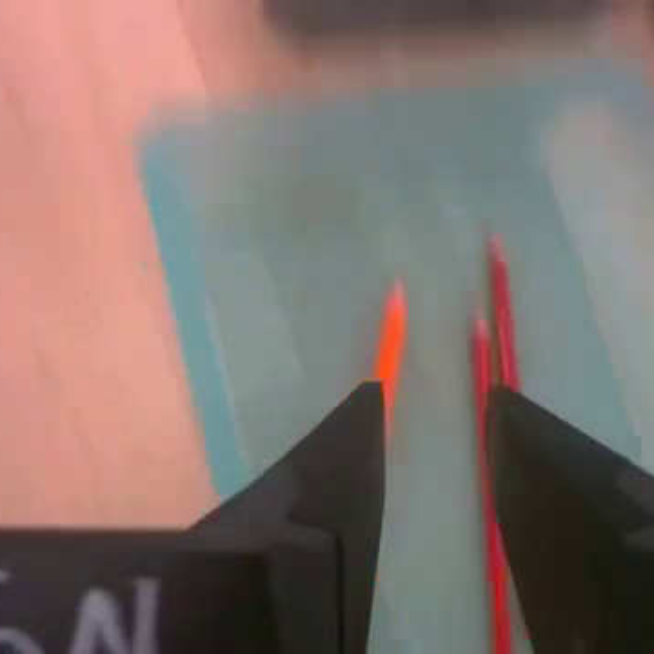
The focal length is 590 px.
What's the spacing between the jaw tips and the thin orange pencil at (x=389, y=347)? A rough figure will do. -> Approx. 0.14 m
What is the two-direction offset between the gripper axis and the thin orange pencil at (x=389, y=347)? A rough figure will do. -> Left: 0.01 m and down: 0.04 m
